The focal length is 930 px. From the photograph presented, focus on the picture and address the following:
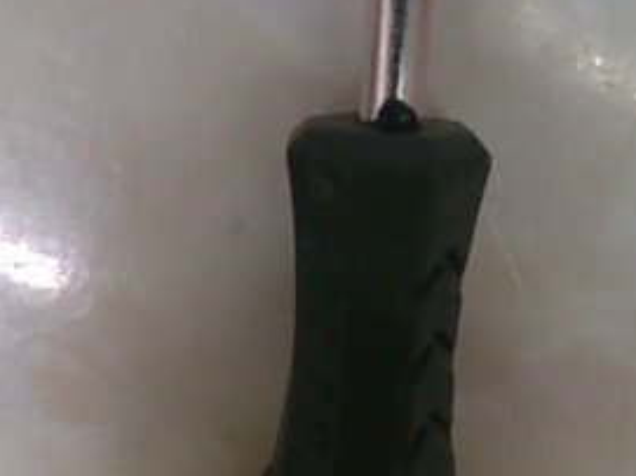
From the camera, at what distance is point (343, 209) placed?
0.07m

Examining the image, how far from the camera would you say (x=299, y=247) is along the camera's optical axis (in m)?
0.07

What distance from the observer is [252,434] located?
0.286 ft

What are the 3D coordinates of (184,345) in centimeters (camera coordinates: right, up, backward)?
(-1.2, -1.0, -8.4)

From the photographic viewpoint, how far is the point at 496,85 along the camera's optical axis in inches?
3.01

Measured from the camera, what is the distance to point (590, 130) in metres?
0.08

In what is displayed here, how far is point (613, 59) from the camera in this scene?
0.248ft

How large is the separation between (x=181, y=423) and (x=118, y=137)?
0.03 metres

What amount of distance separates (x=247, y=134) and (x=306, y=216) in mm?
11

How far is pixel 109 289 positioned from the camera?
0.271ft

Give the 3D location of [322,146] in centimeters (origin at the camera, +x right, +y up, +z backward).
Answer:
(0.0, 0.7, -7.0)

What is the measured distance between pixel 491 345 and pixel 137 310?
32mm

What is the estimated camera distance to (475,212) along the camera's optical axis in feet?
0.24

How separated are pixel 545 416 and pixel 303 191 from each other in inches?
1.33

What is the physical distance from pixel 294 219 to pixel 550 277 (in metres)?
0.02

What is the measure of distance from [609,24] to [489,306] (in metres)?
0.03

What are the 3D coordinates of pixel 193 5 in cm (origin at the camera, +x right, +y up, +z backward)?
(-1.0, 1.9, -7.5)

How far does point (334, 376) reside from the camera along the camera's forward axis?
7.2 cm
